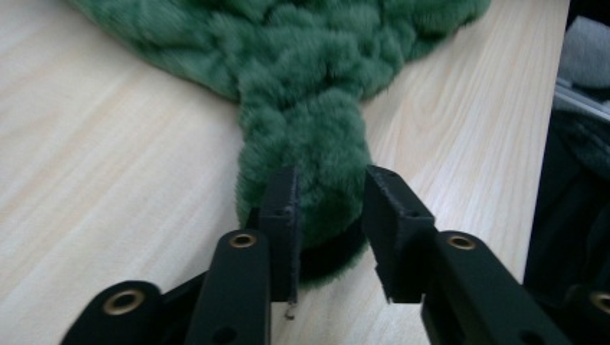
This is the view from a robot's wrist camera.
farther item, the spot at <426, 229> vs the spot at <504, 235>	the spot at <504, 235>
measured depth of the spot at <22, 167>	5.6 in
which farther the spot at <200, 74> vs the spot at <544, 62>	the spot at <544, 62>
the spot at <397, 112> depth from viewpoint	7.1 in
